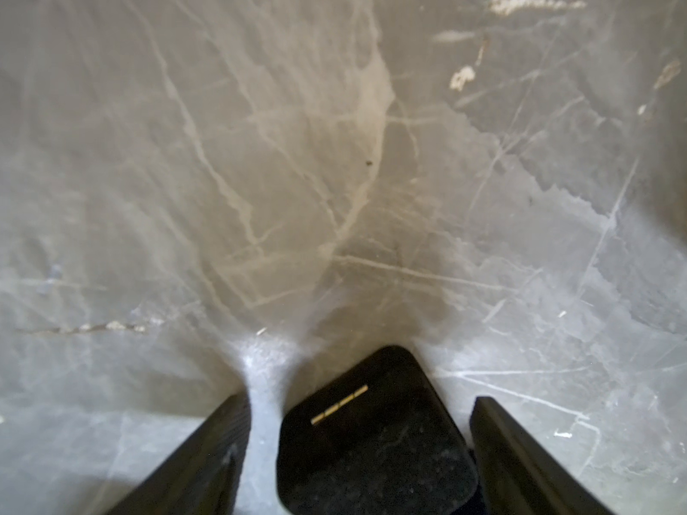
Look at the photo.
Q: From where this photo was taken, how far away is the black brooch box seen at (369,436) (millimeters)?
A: 88 millimeters or so.
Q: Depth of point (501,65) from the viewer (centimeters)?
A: That's 8.1 centimeters.
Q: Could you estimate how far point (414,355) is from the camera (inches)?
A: The camera is 4.3 inches from point (414,355).
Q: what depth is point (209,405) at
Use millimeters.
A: Point (209,405) sits about 100 millimeters away.
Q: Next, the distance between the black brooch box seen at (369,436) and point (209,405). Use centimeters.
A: 5.4 centimeters or so.
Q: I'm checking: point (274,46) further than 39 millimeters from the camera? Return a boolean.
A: True
